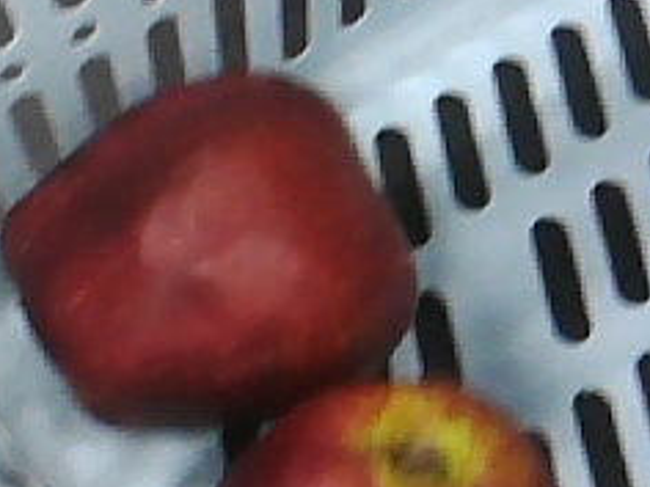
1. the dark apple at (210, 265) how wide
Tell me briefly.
Maybe 7.7 cm.
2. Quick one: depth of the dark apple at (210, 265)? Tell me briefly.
26.7 cm or so.
